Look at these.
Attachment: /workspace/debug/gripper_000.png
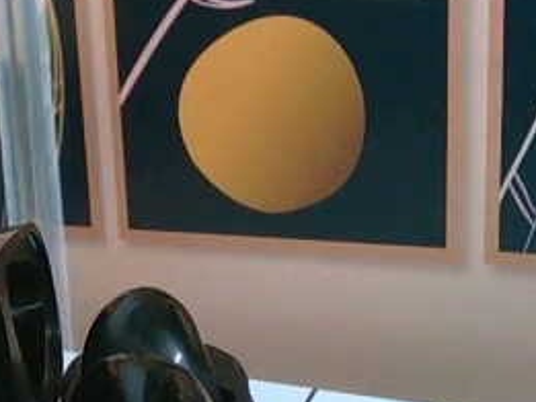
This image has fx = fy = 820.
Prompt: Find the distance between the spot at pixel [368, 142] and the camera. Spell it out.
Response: Seventy-three centimetres

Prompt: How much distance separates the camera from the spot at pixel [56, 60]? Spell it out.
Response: Eighty-one centimetres

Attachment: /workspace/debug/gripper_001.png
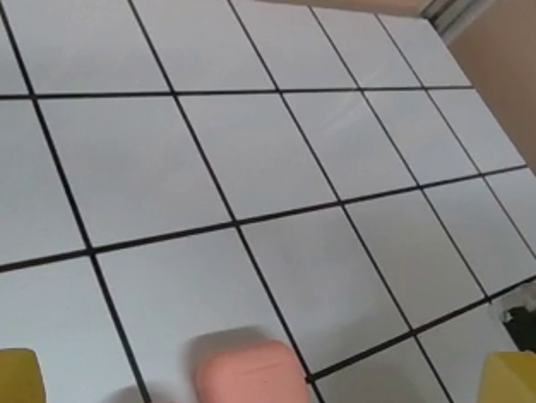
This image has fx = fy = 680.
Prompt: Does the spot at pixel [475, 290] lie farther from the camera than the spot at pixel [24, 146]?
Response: Yes

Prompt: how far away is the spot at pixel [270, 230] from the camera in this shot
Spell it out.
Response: Forty-three centimetres

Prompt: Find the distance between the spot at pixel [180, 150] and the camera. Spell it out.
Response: Forty-three centimetres

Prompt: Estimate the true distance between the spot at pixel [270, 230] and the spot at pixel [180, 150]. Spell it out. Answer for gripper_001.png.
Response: Eight centimetres

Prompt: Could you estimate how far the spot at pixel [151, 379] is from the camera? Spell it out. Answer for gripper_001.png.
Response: Thirty-three centimetres

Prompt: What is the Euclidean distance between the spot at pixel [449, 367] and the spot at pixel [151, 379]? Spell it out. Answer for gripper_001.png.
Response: Twenty-two centimetres

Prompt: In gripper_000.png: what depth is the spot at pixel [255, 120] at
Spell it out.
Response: Seventy-six centimetres

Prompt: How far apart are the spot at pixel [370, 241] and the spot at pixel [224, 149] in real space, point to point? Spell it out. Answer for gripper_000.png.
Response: Sixteen centimetres

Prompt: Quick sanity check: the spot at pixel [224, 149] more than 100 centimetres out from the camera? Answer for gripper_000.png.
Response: No

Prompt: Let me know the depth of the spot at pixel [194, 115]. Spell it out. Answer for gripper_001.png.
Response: Forty-five centimetres

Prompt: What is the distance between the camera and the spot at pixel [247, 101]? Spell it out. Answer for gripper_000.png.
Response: Seventy-six centimetres

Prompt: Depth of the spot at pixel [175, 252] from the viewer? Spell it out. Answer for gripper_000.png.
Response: Eighty-one centimetres

